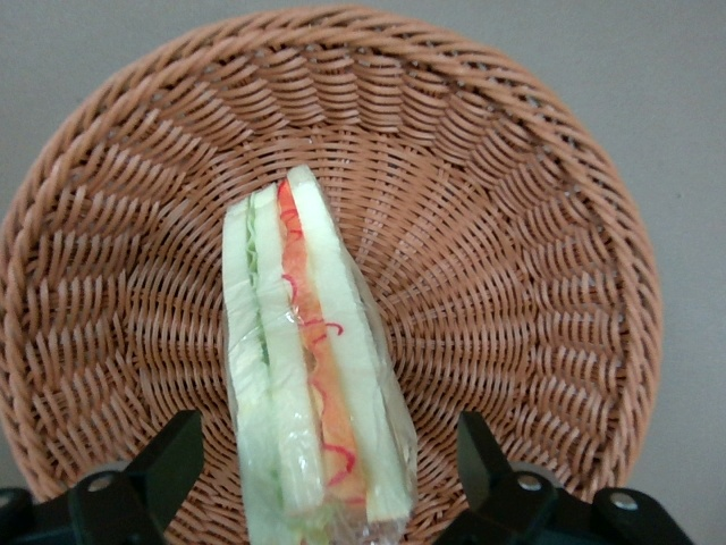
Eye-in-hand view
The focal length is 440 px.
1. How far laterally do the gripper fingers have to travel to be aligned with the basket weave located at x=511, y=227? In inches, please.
3.4in to the right.
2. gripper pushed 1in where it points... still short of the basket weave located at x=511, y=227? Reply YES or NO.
YES.
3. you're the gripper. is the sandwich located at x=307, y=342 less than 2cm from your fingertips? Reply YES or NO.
NO.
